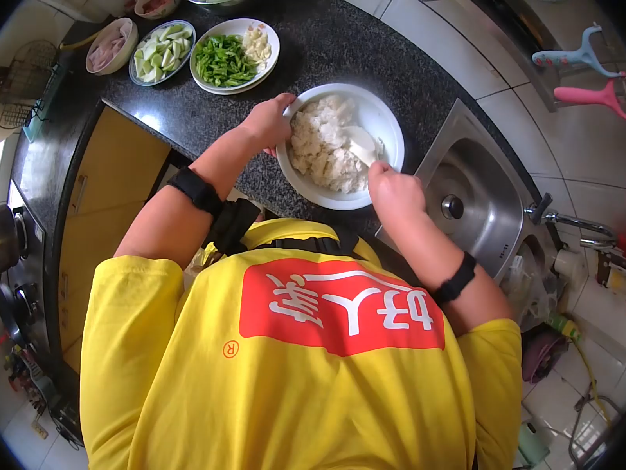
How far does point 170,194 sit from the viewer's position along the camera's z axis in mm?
214

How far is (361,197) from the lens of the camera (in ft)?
1.355

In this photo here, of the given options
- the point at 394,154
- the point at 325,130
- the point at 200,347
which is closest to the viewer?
the point at 200,347

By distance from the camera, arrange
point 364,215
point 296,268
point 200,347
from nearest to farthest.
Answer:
1. point 200,347
2. point 296,268
3. point 364,215

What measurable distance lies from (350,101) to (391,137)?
0.318ft

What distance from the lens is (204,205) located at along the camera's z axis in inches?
9.28

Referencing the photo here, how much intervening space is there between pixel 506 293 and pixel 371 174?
636 millimetres

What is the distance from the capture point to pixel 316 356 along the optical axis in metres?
0.155

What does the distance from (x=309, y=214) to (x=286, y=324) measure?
315 mm

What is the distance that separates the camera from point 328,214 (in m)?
0.463

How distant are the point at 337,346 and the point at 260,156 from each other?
0.366m

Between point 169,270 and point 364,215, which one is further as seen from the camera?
point 364,215

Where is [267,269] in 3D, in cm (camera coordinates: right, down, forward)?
(-3.9, 3.0, 20.6)

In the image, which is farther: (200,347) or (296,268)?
(296,268)

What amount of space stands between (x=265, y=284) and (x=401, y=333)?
117 millimetres

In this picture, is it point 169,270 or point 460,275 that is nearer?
point 169,270

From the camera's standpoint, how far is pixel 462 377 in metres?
0.149

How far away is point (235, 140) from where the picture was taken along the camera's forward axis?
0.253 meters

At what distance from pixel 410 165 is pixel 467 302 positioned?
30.5cm

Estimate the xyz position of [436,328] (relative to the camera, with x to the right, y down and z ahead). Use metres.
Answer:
(0.111, 0.083, 0.183)

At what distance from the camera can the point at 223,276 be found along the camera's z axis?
0.185 meters

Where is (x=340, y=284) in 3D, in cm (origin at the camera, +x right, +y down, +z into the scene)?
(2.7, 4.8, 23.1)

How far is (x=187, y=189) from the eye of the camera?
0.723 ft
